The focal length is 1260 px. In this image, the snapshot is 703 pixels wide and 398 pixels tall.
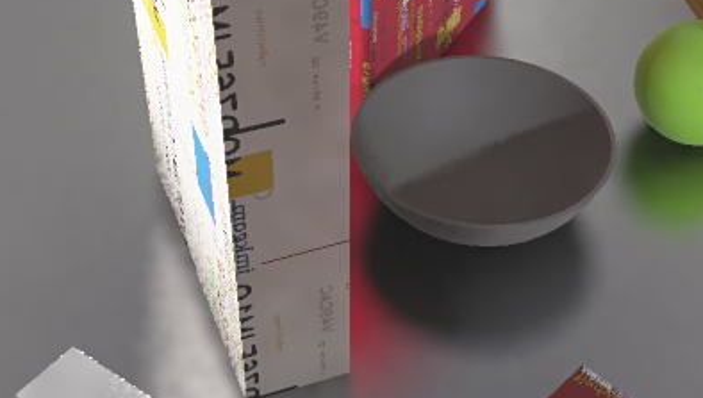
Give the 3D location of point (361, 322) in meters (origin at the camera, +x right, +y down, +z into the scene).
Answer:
(0.006, 0.068, 0.697)

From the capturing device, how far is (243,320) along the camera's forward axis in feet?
2.010

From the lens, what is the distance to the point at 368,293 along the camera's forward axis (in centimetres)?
71.2

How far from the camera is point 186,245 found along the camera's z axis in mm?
739

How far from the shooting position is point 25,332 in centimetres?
69.2

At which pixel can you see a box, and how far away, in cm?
(243,41), 50.3 cm

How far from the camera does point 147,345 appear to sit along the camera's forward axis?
685mm

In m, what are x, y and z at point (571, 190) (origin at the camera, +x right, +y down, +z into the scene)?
(0.132, -0.005, 0.749)

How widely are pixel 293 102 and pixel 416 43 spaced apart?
30.5cm

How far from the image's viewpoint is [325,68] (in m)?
0.527

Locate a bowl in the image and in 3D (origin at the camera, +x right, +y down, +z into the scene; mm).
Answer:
[482, 149], at (83, -32, 795)

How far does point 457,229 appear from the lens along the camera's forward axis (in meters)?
0.685

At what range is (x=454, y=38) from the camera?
88.6cm
